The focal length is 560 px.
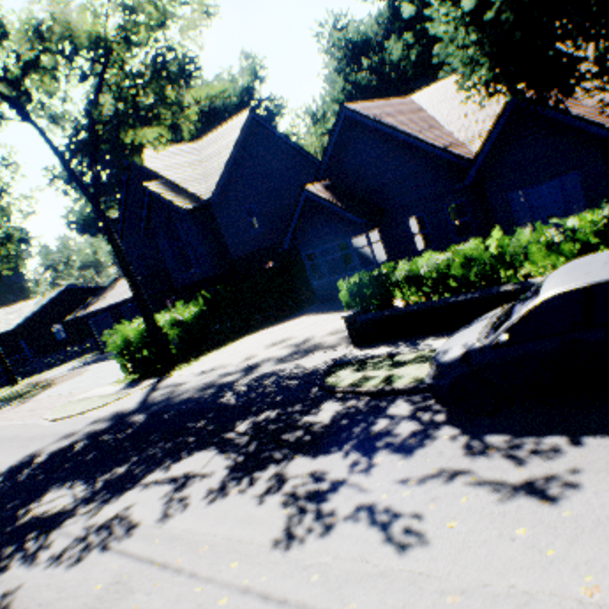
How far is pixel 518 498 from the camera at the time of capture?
217 inches

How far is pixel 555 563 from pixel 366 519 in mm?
2354

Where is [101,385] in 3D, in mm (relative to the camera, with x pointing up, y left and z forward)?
(-4021, 9543, 27572)

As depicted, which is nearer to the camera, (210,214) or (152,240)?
(210,214)

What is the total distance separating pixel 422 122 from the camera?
2476cm

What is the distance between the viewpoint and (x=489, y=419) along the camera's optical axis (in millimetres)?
7701

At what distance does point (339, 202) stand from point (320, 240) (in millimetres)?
2489

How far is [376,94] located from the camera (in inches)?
2349

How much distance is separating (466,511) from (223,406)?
9.29 metres

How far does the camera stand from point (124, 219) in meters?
38.9

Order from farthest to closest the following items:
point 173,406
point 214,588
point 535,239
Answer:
point 173,406, point 535,239, point 214,588

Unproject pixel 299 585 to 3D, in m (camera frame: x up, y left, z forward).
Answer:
(-2.86, 0.05, 5.48)

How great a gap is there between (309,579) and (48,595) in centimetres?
410

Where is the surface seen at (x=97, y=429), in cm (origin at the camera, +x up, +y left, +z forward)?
(-384, 611, 1718)

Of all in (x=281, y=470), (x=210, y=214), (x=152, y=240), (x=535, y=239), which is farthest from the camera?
(x=152, y=240)

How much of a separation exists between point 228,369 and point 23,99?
16806mm

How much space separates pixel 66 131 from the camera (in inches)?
2648

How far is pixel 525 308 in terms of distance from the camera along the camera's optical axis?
7258 mm

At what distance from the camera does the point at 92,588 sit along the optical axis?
23.5ft

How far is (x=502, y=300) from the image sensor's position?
12.1 meters

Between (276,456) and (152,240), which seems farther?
(152,240)

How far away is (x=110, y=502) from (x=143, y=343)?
15.0m

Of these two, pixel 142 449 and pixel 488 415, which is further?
pixel 142 449
